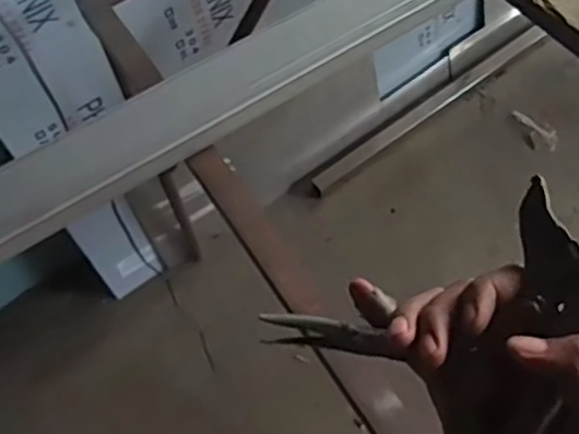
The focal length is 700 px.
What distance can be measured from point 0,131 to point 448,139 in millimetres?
1077

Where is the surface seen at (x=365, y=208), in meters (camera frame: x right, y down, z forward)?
(0.189, -0.024, 1.717)

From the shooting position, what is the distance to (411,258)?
5.485 feet

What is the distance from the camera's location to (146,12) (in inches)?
48.71

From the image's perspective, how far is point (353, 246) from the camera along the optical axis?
5.503 ft

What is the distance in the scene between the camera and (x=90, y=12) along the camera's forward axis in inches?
39.21

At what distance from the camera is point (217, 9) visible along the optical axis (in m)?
1.30

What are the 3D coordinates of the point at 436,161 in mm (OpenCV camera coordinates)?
(376, -144, 1763)

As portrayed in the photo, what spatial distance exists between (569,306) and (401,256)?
1370mm

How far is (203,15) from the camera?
1294 millimetres

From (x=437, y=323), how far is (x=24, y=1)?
0.97m

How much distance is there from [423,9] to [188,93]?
336 mm

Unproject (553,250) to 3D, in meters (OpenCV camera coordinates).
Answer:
(0.123, 0.015, 0.323)

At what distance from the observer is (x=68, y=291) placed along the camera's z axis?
5.431ft

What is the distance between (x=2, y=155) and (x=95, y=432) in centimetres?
69.8

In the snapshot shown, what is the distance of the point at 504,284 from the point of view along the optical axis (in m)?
0.32

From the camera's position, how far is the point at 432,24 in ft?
5.68

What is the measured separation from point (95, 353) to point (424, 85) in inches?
40.84
